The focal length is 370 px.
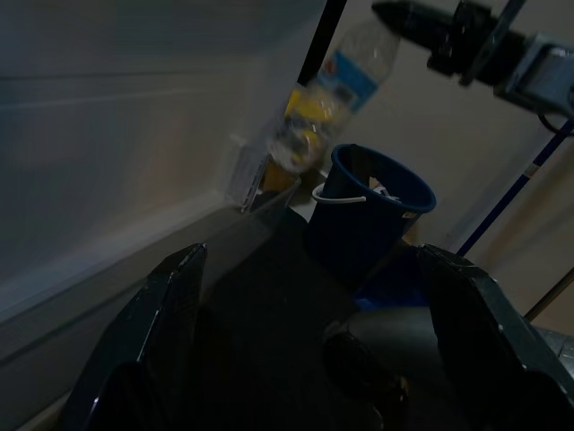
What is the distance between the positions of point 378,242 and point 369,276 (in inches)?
5.25

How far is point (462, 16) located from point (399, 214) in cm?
56.7

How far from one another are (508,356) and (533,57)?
0.33 m

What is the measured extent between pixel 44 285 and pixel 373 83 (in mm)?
348

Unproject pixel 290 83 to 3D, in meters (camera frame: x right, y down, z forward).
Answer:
(-0.002, -0.156, 0.428)

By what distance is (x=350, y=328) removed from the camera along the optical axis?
43.8cm

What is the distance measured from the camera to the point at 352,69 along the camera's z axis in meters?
0.36

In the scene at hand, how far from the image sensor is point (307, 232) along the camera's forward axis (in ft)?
3.21

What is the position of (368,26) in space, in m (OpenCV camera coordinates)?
(0.074, -0.183, 0.350)

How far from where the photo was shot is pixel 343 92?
0.38 meters

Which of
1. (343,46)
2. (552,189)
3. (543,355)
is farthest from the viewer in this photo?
(552,189)

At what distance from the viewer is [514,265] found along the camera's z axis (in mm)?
907

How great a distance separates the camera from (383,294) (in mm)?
965

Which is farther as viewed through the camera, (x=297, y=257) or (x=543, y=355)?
(x=297, y=257)

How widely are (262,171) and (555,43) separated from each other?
0.31 metres

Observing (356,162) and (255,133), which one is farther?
(356,162)

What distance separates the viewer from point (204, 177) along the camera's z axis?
444 millimetres

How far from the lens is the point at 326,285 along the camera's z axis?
93.2 cm

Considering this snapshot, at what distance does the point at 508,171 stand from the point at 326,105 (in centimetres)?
70.1

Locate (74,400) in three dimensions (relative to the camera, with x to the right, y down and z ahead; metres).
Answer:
(-0.038, 0.032, 0.063)

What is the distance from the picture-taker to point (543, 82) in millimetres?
304

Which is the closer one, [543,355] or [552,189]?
[543,355]

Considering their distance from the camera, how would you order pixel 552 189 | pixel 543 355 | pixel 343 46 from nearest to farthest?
pixel 543 355, pixel 343 46, pixel 552 189
